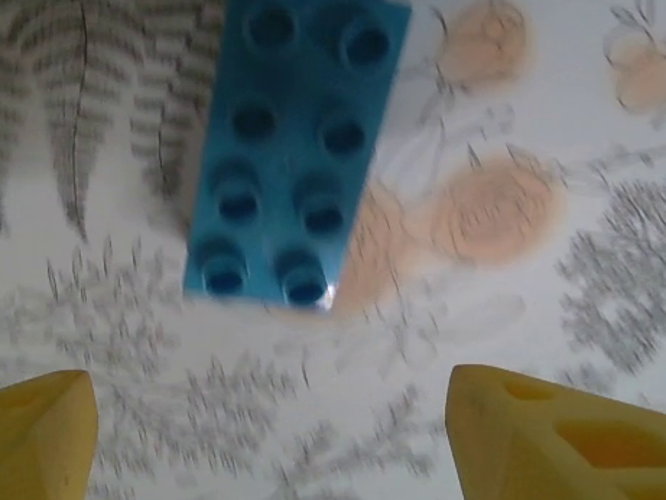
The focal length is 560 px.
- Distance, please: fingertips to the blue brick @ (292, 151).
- Close to 4.2 cm.
